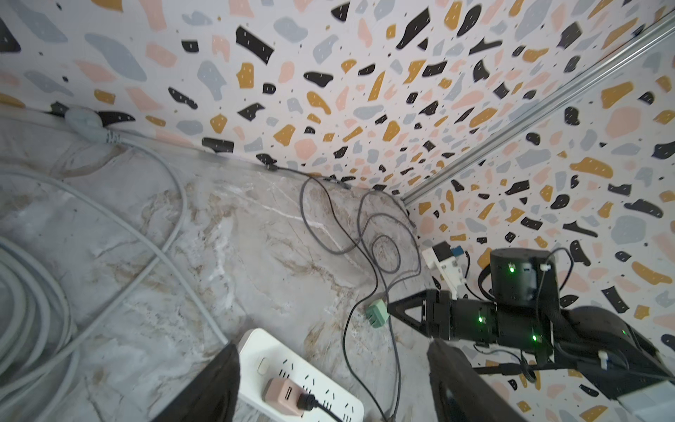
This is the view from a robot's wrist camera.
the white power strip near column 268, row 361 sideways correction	9.0 cm to the left
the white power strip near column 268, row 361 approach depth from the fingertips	14.7 cm
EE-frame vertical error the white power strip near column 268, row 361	22.3 cm down
